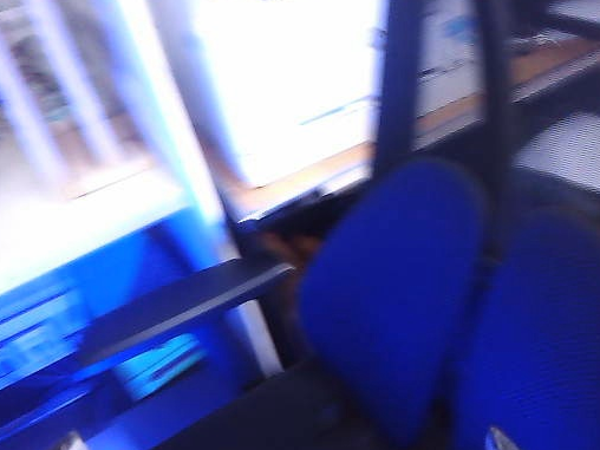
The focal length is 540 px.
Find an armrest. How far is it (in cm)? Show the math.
Pixel: (162, 314)
Edges: (77, 355), (276, 260)
Span in pixels = √((276 - 77)² + (355 - 260)²) = 221 px
Physical span ≈ 25.0 cm
Distance = focal length · physical span / span in pixels = 540 · 25.0 / 221 = 61.1 cm
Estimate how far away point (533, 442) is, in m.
0.394
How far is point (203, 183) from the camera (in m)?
0.655
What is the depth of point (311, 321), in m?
0.649
